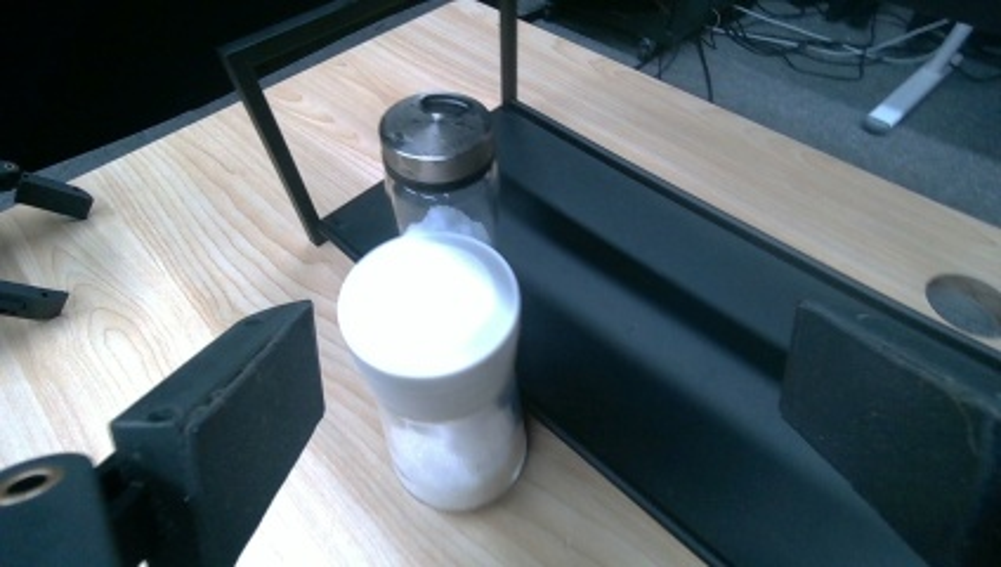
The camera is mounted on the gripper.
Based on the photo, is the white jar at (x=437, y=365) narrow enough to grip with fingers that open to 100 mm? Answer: yes
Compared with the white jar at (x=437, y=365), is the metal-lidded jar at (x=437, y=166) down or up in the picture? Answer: up
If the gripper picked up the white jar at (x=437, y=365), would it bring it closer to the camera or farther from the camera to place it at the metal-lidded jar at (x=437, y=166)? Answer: farther
